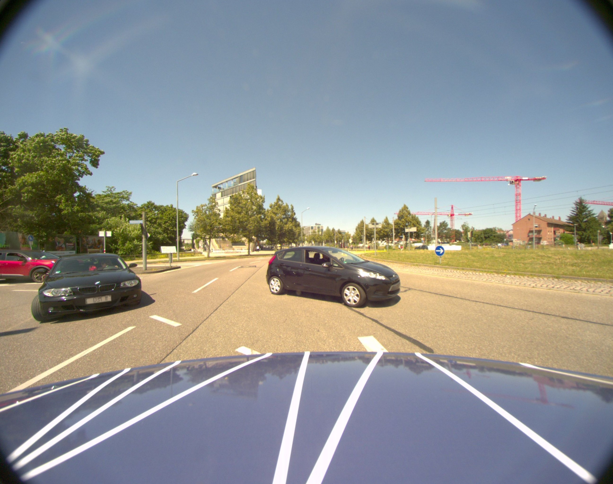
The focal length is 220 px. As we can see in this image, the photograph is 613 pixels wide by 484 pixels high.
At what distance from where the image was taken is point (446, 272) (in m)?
10.0

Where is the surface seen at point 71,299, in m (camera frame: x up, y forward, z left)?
(-1.15, 4.54, 4.98)

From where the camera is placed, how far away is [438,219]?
1357 inches

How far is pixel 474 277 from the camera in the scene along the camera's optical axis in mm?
8760

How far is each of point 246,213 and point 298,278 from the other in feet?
112

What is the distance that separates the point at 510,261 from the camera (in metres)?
12.2

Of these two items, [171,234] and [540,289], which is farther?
[171,234]

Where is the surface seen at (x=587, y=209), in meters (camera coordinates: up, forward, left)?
(13.07, 79.38, -103.09)

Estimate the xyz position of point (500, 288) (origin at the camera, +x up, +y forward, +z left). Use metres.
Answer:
(-1.45, 7.10, -6.36)

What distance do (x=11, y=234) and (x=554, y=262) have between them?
43.7 meters

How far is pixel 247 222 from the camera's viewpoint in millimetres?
35730

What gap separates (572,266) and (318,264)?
11.7 meters

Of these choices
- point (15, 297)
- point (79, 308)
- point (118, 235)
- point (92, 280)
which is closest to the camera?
point (79, 308)

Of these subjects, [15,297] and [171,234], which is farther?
[171,234]

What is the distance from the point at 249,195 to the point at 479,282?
3502 cm

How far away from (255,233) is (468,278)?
3461cm

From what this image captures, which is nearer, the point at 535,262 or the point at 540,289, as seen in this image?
the point at 540,289

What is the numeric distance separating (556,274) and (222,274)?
1462 cm

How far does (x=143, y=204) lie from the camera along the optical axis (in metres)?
73.9

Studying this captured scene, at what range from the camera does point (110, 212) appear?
4930cm

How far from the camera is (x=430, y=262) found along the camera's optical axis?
13.6 m

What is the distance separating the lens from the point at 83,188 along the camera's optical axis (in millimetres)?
23377

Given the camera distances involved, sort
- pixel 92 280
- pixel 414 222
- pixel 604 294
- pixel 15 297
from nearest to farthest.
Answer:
pixel 92 280
pixel 604 294
pixel 15 297
pixel 414 222
